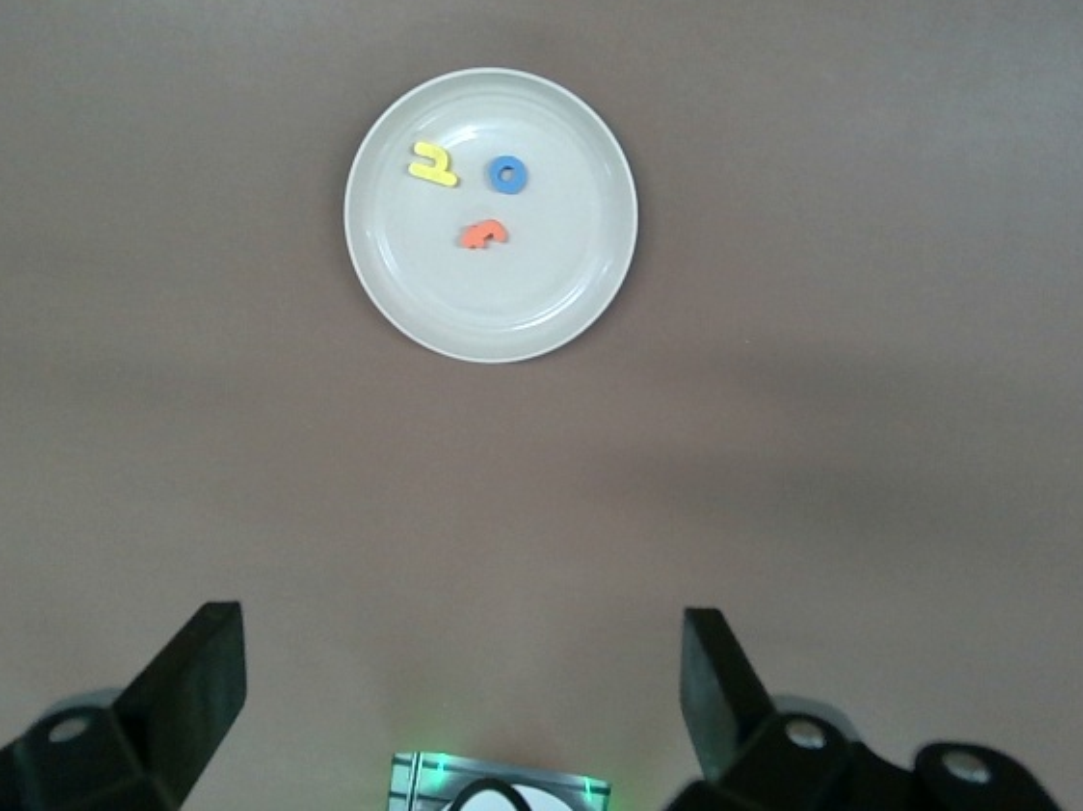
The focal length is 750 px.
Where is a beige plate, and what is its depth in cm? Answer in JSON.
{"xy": [554, 291], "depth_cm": 54.0}
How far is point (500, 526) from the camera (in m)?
0.599
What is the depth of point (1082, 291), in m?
0.530
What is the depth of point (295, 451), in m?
0.586
